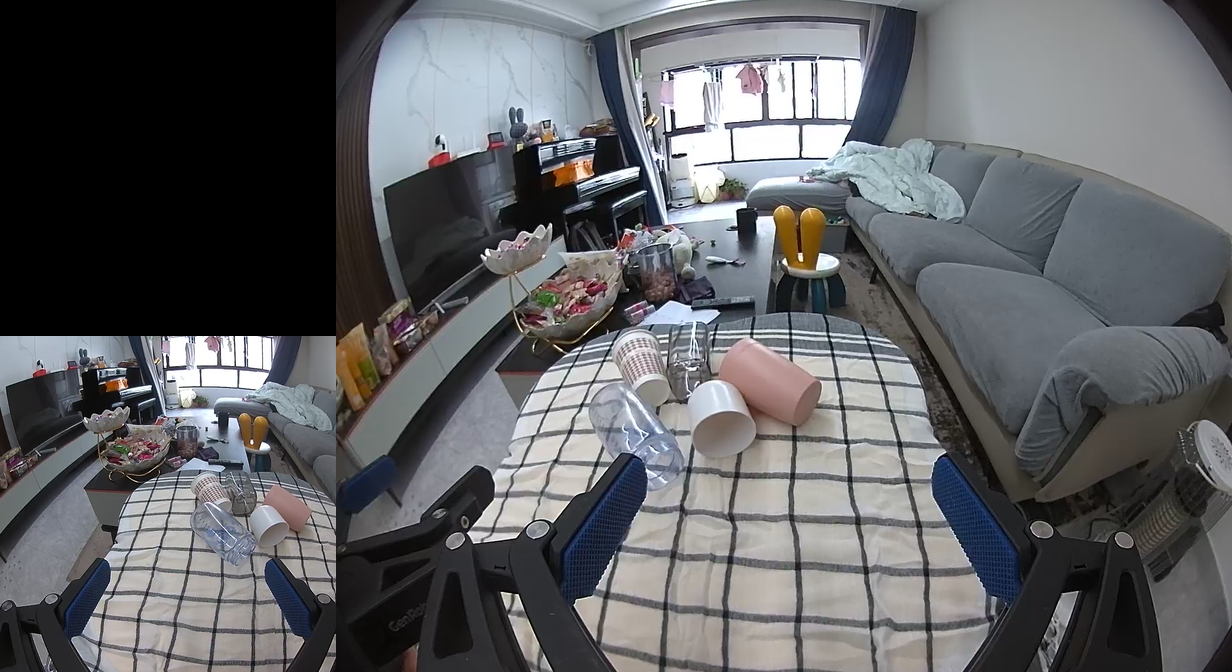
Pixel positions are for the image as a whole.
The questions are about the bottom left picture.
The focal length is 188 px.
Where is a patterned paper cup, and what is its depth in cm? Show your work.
Position in the image: (210, 491)
Endpoints: (199, 501), (223, 488)
Apparent span = sqrt((223 - 199)^2 + (501 - 488)^2) = 27 px
Actual span: about 6.3 cm
Depth = focal length * actual span / apparent span = 188 * 6.3 / 27 = 43.9 cm
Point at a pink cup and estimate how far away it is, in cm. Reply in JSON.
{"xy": [287, 507], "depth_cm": 35.5}
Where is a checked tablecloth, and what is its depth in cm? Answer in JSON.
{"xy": [183, 592], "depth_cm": 28.4}
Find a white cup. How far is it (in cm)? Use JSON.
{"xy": [268, 525], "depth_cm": 31.0}
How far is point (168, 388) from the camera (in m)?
4.022
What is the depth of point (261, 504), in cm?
44.5
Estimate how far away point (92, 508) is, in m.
1.254
